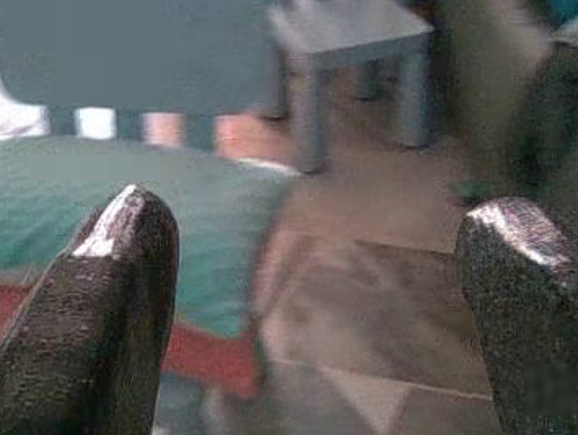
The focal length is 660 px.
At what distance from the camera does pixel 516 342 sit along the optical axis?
86 millimetres

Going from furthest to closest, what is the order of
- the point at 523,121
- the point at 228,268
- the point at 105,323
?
the point at 523,121 → the point at 228,268 → the point at 105,323

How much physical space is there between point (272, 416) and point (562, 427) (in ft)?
3.211

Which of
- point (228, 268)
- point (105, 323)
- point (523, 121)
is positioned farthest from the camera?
point (523, 121)

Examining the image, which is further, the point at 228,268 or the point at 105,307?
the point at 228,268

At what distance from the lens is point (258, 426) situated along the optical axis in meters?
0.999

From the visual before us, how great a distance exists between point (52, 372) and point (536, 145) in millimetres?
964

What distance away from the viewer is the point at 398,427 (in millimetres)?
996

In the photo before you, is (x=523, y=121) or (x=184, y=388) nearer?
(x=184, y=388)

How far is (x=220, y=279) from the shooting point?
25.15 inches

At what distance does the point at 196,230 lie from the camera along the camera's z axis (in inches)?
25.84

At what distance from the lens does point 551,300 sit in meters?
0.075

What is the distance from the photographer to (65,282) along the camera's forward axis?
0.072 m

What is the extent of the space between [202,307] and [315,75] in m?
0.823

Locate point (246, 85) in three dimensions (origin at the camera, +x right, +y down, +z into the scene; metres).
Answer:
(-0.052, -0.157, 0.789)

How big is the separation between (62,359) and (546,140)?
37.22 inches

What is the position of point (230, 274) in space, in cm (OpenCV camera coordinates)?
(-5.8, 5.5, 64.7)

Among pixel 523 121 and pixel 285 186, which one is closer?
pixel 285 186

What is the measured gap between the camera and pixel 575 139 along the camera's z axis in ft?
2.859

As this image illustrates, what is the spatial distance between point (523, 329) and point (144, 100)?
0.777 metres

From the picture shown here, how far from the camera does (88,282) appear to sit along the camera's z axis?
71 mm

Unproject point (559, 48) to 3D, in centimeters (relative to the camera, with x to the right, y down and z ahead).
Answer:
(33.7, -21.2, 83.5)

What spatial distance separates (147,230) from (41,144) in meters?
0.752
